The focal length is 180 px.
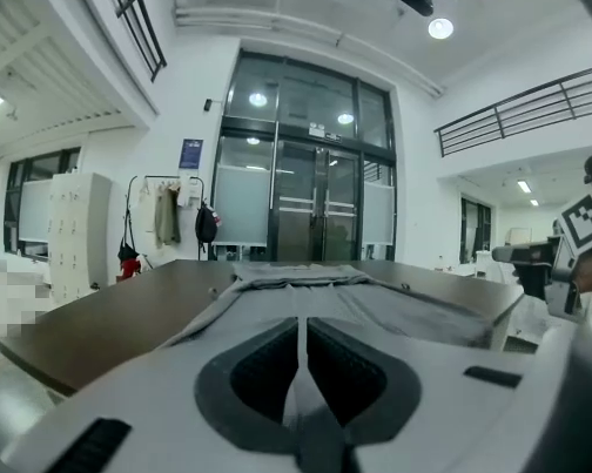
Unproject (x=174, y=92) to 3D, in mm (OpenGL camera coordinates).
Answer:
(-1905, 2214, -1967)

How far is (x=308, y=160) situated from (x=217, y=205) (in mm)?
1669

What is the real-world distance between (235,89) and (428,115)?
4.41 meters

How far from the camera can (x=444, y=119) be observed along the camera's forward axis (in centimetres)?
297.8

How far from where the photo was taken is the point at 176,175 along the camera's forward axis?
2107mm

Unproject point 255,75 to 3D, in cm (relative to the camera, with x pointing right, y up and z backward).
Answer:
(-78.7, 301.7, -259.4)

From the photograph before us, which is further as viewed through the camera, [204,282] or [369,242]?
[369,242]

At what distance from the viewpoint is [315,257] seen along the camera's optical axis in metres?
3.02

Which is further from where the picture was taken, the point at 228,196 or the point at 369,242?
the point at 369,242

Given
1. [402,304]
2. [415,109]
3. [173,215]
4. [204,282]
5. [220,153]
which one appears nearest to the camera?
[402,304]

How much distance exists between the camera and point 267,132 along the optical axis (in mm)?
2617

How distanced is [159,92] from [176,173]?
1.49 meters

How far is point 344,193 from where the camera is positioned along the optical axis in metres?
3.08

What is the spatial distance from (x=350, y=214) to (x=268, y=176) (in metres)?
1.59

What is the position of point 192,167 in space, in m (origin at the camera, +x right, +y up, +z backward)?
(-1.435, 0.943, -2.157)

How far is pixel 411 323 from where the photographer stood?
262 millimetres

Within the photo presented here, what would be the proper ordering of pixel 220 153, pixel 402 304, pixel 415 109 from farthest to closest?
pixel 415 109 > pixel 220 153 > pixel 402 304

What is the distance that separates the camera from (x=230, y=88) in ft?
8.16

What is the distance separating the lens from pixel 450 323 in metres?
0.24

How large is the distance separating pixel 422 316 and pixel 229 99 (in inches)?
143.58

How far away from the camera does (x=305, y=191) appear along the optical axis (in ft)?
9.52

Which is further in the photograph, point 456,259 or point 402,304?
point 456,259

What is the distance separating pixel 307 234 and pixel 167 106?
9.958 ft
